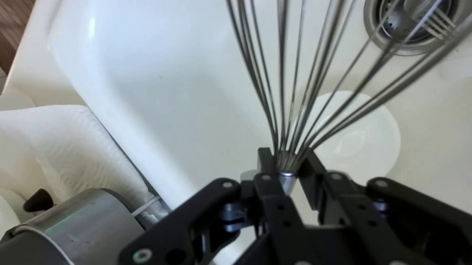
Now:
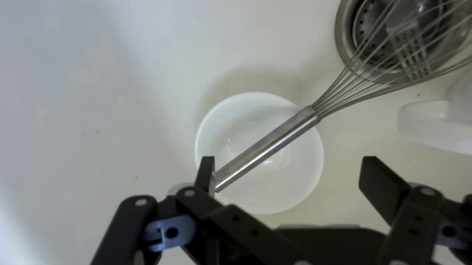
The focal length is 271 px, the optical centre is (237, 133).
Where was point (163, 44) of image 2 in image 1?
[249, 87]
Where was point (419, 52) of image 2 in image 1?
[444, 20]
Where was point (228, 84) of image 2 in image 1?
[301, 98]
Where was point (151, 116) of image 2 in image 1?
[254, 137]
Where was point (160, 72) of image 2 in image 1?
[251, 106]
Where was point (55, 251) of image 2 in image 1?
hidden
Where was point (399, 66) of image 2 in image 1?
[431, 36]
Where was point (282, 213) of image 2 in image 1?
hidden
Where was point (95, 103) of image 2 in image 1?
[221, 135]
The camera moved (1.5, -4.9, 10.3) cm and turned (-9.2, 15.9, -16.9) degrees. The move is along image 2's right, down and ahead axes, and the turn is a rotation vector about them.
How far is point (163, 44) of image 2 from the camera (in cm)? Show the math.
In image 1: (249, 87)
Lens distortion: small
Corrected for the turn = (249, 87) rotated by (9.2, -15.9, 16.9) degrees = (193, 34)
Shift in x = 193 - 163 = 30 px
Pixels from centre = 193 - 237 = -44 px
Depth = (focal length × move right - pixels from centre × move ahead) / shift = (271 × 1.5 - (-44) × 10.3) / 30 = (406.5 - (-453.2)) / 30 = 859.7 / 30 = 28.7 cm
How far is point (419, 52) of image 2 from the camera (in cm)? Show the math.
In image 1: (444, 20)
Lens distortion: small
Corrected for the turn = (444, 20) rotated by (9.2, -15.9, 16.9) degrees = (378, 39)
Shift in x = 378 - 419 = -41 px
Pixels from centre = 378 - 237 = 141 px
Depth = (focal length × move right - pixels from centre × move ahead) / shift = (271 × 1.5 - 141 × 10.3) / (-41) = (406.5 - 1452.3) / (-41) = -1045.8 / (-41) = 25.5 cm
